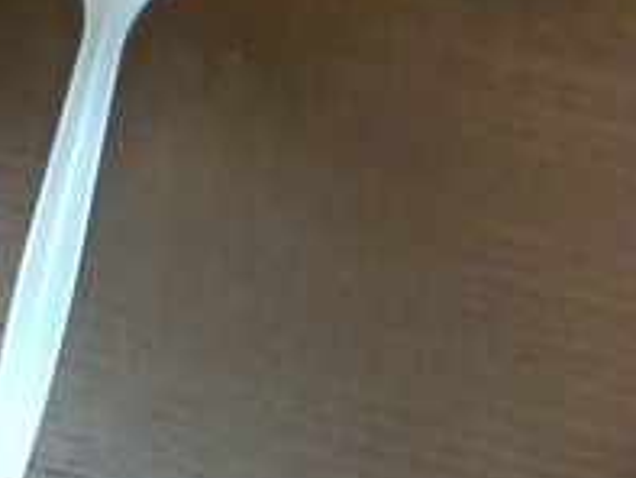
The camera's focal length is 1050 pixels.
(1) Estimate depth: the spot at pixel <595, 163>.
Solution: Depth: 22.1 cm.
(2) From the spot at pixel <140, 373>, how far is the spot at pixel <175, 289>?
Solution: Around 1.9 cm, point to point.
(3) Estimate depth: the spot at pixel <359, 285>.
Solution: Looks like 21.7 cm.
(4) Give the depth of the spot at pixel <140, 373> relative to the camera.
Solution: Its depth is about 21.3 cm.
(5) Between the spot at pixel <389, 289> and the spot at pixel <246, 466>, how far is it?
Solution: Around 4.7 cm, point to point.
